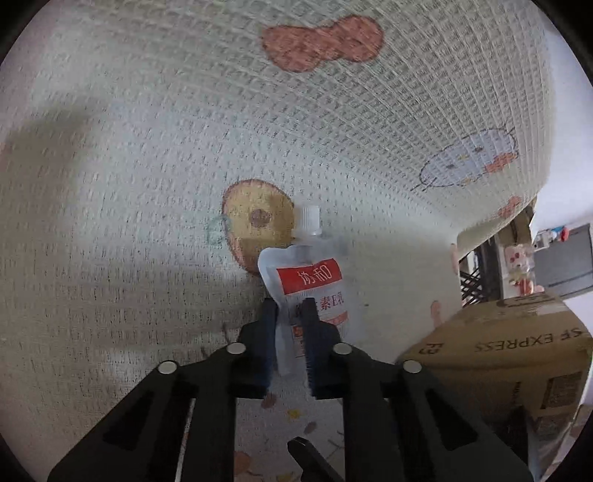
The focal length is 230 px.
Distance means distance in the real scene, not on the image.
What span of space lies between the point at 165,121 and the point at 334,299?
147 mm

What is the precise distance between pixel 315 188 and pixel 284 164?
0.101 feet

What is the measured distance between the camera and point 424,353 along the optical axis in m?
0.17

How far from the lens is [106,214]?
8.7 centimetres

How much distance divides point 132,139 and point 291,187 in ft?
0.35

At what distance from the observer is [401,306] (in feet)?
0.66

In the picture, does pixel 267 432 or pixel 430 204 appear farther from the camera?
pixel 430 204

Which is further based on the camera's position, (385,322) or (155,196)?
(385,322)

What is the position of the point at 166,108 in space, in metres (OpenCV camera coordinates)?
(-0.065, -0.072, 0.089)

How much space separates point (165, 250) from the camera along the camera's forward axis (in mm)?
103

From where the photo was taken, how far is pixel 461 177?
182 millimetres

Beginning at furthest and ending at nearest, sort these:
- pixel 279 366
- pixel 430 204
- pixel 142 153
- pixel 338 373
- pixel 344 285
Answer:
pixel 430 204, pixel 344 285, pixel 279 366, pixel 142 153, pixel 338 373

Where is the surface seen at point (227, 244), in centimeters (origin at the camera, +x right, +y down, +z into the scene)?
(-3.5, -0.1, 12.2)

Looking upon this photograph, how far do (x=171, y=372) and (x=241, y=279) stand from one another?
68 millimetres

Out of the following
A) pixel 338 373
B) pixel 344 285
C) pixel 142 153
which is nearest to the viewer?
pixel 338 373

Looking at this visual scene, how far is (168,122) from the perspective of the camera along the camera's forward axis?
0.318ft

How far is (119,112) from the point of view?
75 millimetres

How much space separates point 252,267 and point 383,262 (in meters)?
0.12

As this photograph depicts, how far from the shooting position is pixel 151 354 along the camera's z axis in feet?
0.29

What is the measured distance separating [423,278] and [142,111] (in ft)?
0.98

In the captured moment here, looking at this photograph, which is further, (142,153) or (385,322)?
(385,322)

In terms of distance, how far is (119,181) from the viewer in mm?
91

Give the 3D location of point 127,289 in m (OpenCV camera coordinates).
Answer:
(-0.080, 0.020, 0.089)
